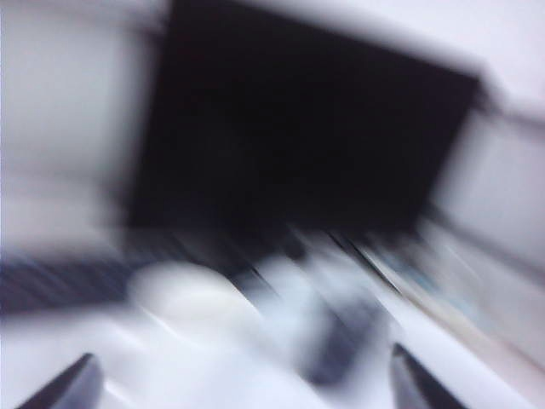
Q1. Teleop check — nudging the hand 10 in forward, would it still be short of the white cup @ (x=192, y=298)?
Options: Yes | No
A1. No

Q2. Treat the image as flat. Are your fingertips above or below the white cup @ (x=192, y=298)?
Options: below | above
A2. below

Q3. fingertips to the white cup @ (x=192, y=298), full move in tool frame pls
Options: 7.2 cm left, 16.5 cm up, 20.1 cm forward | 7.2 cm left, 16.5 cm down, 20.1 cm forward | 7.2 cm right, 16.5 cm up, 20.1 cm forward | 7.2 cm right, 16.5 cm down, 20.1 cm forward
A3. 7.2 cm left, 16.5 cm down, 20.1 cm forward

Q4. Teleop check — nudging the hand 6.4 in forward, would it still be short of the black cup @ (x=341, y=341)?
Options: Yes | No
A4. Yes

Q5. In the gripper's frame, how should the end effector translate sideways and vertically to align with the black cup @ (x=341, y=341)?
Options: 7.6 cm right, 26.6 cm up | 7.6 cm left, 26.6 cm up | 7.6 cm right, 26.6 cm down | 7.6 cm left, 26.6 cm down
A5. 7.6 cm right, 26.6 cm down

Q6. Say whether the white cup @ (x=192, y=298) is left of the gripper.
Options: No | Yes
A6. Yes

